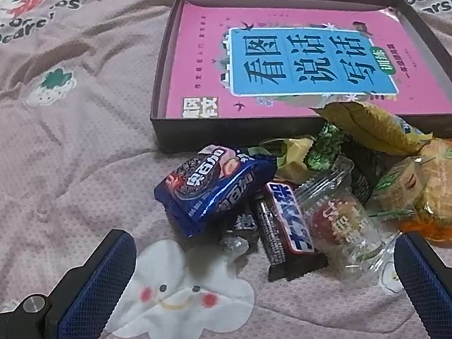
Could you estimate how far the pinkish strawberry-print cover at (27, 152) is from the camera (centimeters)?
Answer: 23.3 cm
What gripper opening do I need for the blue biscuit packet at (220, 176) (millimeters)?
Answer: 65 mm
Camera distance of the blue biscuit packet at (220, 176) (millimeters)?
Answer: 202 mm
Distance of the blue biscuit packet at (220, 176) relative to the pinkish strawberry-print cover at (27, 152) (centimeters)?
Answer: 18.5 cm
